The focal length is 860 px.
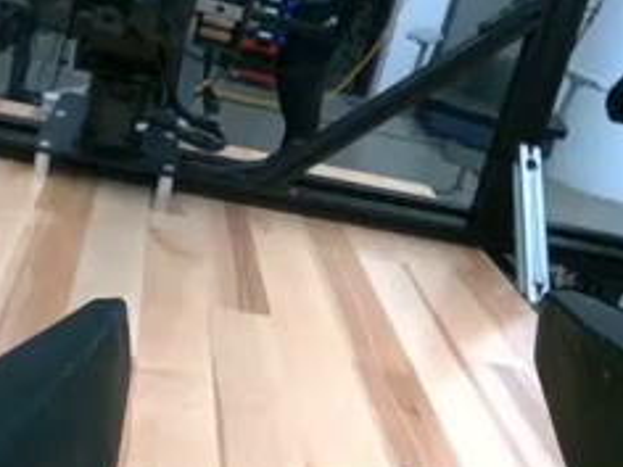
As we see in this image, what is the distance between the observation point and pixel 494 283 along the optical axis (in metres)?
0.75

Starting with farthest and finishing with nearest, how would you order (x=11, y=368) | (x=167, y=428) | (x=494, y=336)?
(x=494, y=336), (x=167, y=428), (x=11, y=368)

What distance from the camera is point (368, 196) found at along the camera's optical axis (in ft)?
2.80

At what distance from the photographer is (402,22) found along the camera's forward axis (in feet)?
12.65

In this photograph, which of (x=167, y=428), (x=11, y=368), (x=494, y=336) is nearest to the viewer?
(x=11, y=368)

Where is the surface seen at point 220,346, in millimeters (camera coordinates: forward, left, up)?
(520, 56, -68)

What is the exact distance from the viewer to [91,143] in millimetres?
749

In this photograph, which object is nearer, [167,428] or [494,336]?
[167,428]

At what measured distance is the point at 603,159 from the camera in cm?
442.7

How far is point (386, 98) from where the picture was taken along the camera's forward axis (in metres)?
0.78

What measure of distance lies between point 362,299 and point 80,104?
0.34 m

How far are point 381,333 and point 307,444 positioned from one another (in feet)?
0.53

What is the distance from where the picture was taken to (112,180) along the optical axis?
2.436 ft

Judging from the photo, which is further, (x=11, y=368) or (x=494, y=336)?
(x=494, y=336)

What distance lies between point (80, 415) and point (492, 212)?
2.552ft

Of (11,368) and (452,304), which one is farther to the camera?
(452,304)

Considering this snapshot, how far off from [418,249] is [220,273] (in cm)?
23.4

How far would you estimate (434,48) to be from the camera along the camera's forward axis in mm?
3741

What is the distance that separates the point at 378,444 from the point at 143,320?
162 millimetres

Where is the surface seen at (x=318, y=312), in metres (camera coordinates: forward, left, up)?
(0.602, -0.003, -0.054)

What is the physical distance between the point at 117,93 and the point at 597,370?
2.255 ft

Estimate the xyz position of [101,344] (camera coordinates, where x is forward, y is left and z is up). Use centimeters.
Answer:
(9.2, 2.3, -1.2)

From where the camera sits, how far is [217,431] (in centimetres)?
43.6
